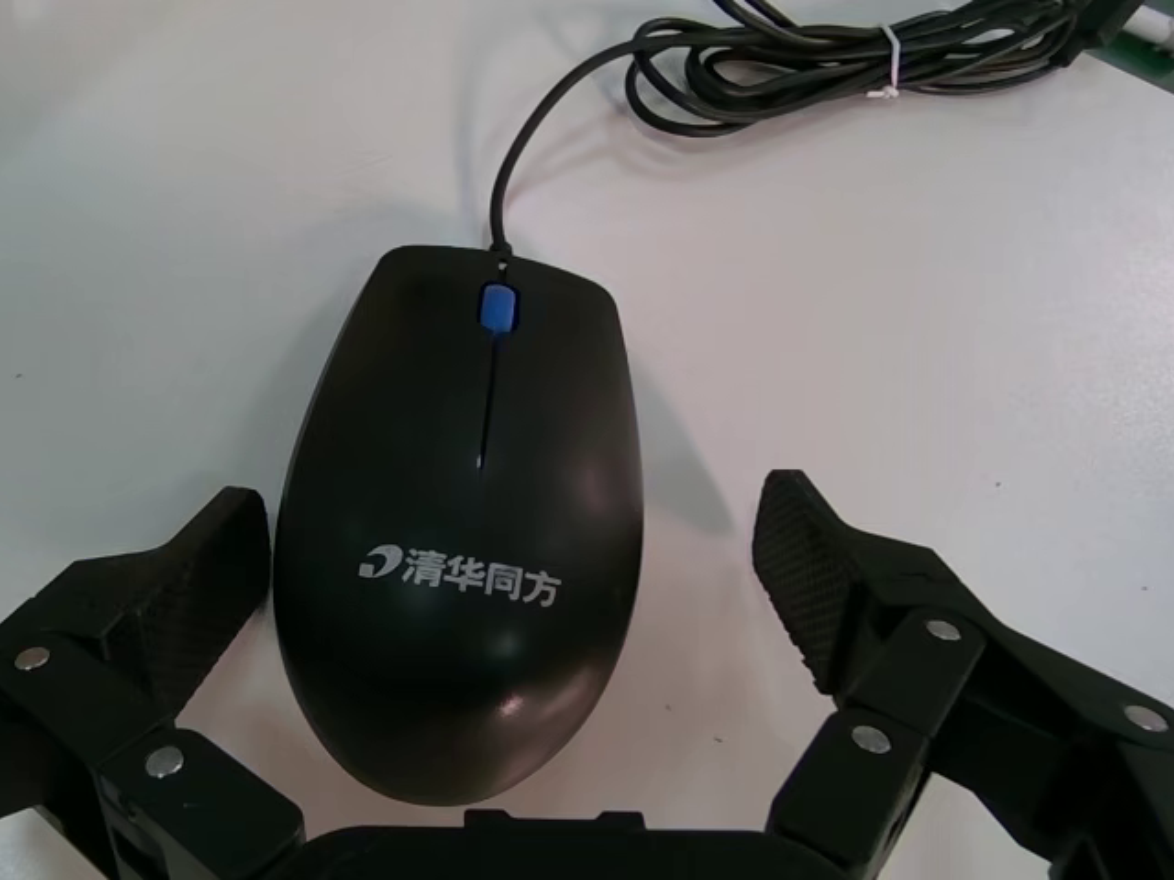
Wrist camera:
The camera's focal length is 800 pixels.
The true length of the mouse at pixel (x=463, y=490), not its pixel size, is 4 in.
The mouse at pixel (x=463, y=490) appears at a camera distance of 5 in.
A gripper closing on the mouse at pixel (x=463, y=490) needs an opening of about 2 in.
